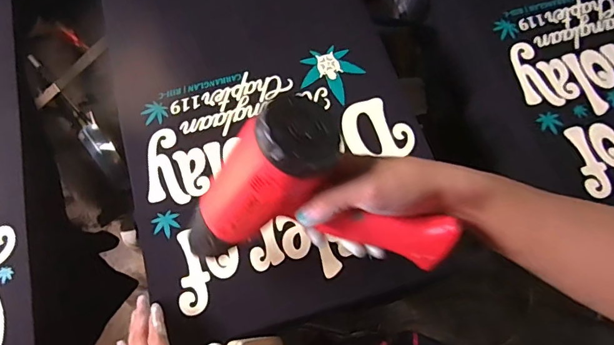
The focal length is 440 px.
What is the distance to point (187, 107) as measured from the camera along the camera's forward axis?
24.30 inches

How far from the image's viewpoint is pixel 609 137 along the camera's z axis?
0.657m

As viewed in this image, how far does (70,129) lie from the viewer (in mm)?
1256

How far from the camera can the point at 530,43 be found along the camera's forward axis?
2.285ft

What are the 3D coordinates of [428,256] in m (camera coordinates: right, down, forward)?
(0.097, 0.067, 0.376)

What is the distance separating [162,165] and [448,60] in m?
0.528

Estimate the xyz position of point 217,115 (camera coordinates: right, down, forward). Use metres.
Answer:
(-0.130, -0.083, 0.615)

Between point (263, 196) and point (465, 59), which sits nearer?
point (263, 196)

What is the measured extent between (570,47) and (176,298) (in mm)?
683

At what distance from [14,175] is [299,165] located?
1.538ft

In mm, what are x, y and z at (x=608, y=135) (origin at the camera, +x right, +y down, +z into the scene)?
(419, -55, 658)

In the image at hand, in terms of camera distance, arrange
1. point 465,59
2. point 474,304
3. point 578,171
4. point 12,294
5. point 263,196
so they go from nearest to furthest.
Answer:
point 263,196, point 12,294, point 578,171, point 465,59, point 474,304

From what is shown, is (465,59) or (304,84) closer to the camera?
(304,84)

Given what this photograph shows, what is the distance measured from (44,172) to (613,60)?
34.61 inches

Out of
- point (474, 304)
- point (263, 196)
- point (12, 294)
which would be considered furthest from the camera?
point (474, 304)

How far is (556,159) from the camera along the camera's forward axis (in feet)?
2.107

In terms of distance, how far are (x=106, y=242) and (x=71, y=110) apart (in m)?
0.790

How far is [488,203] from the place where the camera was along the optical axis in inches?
14.37

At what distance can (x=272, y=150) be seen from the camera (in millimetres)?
314

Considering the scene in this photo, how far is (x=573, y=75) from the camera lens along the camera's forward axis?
685 mm

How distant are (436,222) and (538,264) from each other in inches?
4.00

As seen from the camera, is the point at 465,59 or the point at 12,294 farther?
the point at 465,59

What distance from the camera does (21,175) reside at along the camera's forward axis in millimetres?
570
